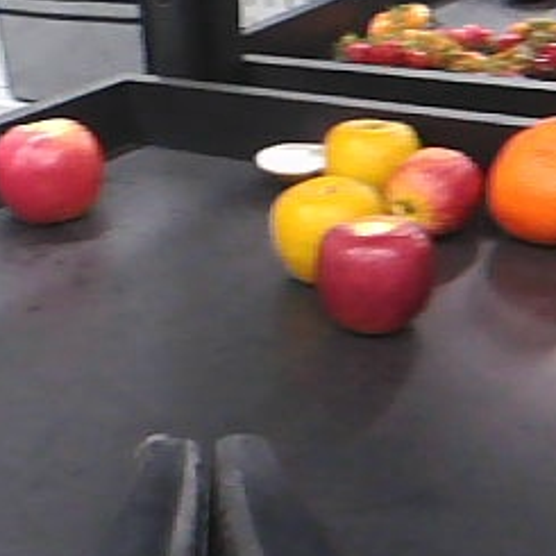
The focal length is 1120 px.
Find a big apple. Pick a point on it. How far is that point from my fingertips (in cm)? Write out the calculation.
Where the fingertips would meet: pixel (205, 524), depth ~ 12.0 cm
Big apple: pixel (44, 164), depth ~ 94.1 cm
Forward = object depth - fingertip depth = 94.1 - 12.0 = 82.1 cm
Right of the fingertips ~ -13.5 cm
Down from the fingertips ~ -9.8 cm
Straight-line distance = sqrt(forward**2 + right**2 + down**2) = sqrt(82.1**2 + (-13.5)**2 + (-9.8)**2) = 83.8 cm
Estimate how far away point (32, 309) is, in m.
0.82
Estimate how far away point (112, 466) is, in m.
0.63
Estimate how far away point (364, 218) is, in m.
0.77
